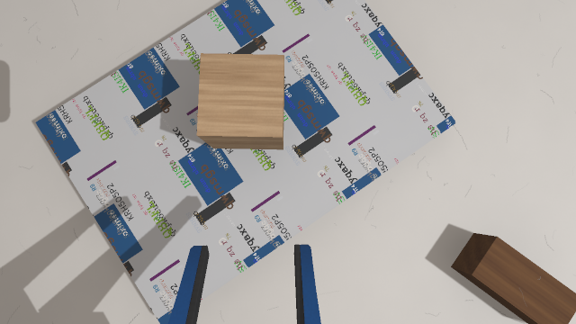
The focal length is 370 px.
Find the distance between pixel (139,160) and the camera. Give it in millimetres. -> 201
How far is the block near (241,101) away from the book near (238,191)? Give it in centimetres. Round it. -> 5
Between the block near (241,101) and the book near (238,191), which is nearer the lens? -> block
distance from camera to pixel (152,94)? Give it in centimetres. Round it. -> 21
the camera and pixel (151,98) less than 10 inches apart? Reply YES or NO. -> YES
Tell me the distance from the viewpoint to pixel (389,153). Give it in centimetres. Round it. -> 20
